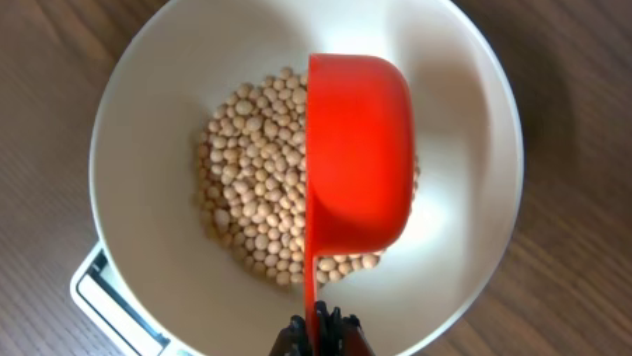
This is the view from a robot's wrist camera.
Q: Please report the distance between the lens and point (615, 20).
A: 266 millimetres
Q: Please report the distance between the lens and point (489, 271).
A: 159 millimetres
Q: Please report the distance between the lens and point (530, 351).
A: 250 millimetres
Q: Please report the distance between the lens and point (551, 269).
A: 254 millimetres
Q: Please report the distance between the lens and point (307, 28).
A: 221 millimetres
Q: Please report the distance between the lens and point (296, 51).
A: 232 millimetres
